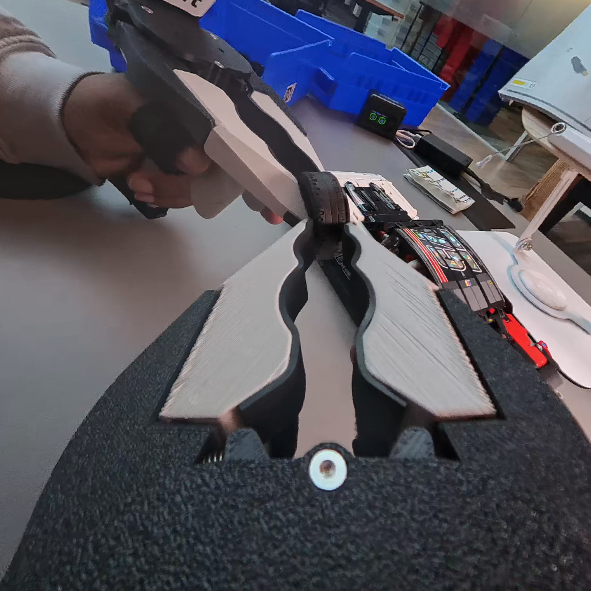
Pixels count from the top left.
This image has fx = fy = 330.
From the lens, the folded leaflet at pixel (437, 186) is about 47.0 cm away.
Given the surface at (257, 306) and the surface at (38, 109), the farther one from the lens is the surface at (38, 109).
Along the camera's viewing axis, the surface at (161, 352) is 8.2 cm out.
The camera sees the surface at (470, 256) at a depth of 25.8 cm.
